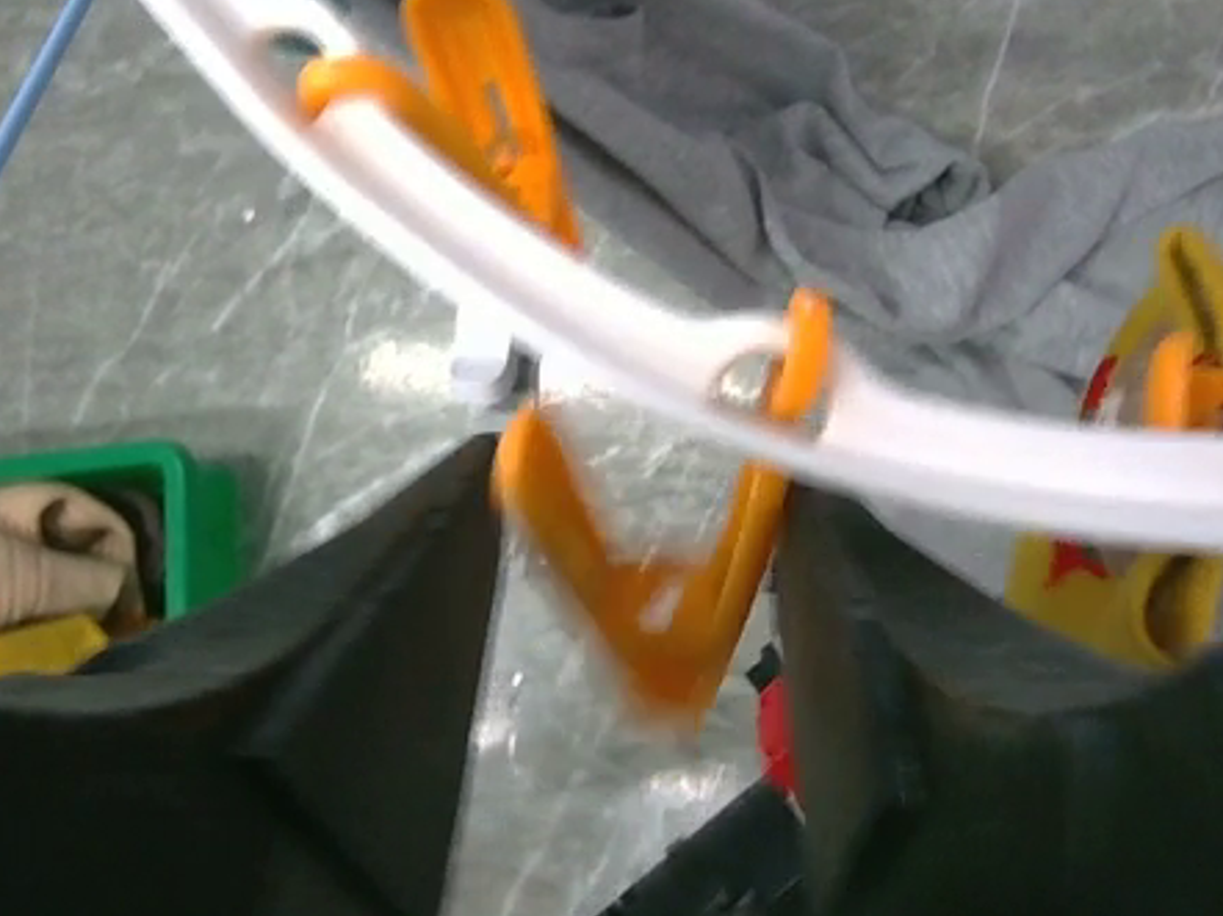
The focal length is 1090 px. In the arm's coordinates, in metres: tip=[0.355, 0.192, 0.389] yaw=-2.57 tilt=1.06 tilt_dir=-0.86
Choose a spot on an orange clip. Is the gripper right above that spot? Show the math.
Orange clip: at (670, 651)
Spot straight below the gripper: (862, 493)
Gap right in the picture: about 0.008 m (measured parallel to the ground, though from here the point appears left of the landing spot)
Gap up in the picture: about -0.023 m
Picture right, in the arm's axes = (cos(yaw), sin(yaw)) = (cos(-2.57), sin(-2.57)) = (-0.841, -0.541)
Picture up, in the arm's axes = (-sin(yaw), cos(yaw)) = (0.541, -0.841)
Move = gap right * picture right + gap up * picture up = 0.008 * (-0.841, -0.541) + (-0.023) * (0.541, -0.841) = (-0.019, 0.015) m
New position = tip + move = (0.355, 0.192) + (-0.019, 0.015) = (0.336, 0.207) m
Distance to move = sqrt((-0.019)^2 + 0.015^2) = 0.024 m
Lined up (within 0.02 m)? 0.024 >= 0.02, so no
